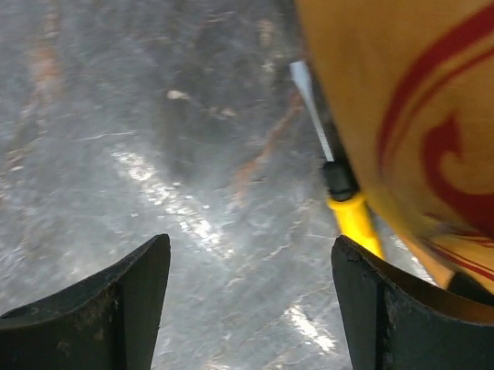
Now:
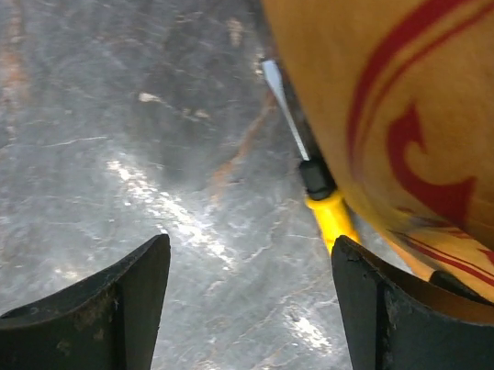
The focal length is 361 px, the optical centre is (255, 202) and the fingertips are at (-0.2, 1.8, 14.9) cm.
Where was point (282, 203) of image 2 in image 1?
[303, 203]
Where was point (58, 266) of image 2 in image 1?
[80, 259]
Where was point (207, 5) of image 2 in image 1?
[240, 5]
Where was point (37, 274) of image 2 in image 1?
[59, 265]
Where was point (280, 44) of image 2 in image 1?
[312, 46]
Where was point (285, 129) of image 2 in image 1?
[310, 130]
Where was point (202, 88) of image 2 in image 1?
[230, 87]
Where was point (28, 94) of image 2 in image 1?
[59, 88]
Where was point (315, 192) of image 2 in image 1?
[338, 193]
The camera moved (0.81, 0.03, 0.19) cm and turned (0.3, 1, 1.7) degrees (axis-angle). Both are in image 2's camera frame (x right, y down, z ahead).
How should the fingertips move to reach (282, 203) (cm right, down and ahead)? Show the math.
Same point in image 1: (303, 203)
Lens distortion: small
Without the rotation = (303, 203) rotated by (-0.3, -1, -1.7) degrees = (297, 204)
Parallax in x = 297 - 282 = 15 px
Pixels from centre = 297 - 255 = 42 px
Depth = (focal length · move right - pixels from centre · move ahead) / parallax = (361 · 0.81 - 42 · 0.19) / 15 = (292.41 - 7.98) / 15 = 284.43 / 15 = 19.0 cm
Right of the camera = (x - centre x) · depth / focal length = (282 - 255) · 19.0 / 361 = 1.4 cm
Down from the camera = (y - centre y) · depth / focal length = (203 - 202) · 19.0 / 361 = 0.1 cm
From the fingertips = (right, down, depth) - fingertips = (1.4, 0.1, 19.0) - (-0.2, 1.8, 14.9) = (1.6, -1.7, 4.1) cm
Is that point where the fingertips would close? no
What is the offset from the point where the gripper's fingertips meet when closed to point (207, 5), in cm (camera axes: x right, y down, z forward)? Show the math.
Same point in image 1: (240, 5)
Lens distortion: small
Without the rotation = (240, 5) rotated by (-0.3, -1, -1.7) degrees = (228, 8)
Parallax in x = 228 - 207 = 21 px
Pixels from centre = 228 - 255 = -27 px
Depth = (focal length · move right - pixels from centre · move ahead) / parallax = (361 · 0.81 - (-27) · 0.19) / 21 = (292.41 - (-5.13)) / 21 = 297.54 / 21 = 14.2 cm
Right of the camera = (x - centre x) · depth / focal length = (207 - 255) · 14.2 / 361 = -1.9 cm
Down from the camera = (y - centre y) · depth / focal length = (5 - 202) · 14.2 / 361 = -7.7 cm
From the fingertips = (right, down, depth) - fingertips = (-1.9, -7.7, 14.2) - (-0.2, 1.8, 14.9) = (-1.7, -9.5, -0.7) cm
Is that point where the fingertips would close? no
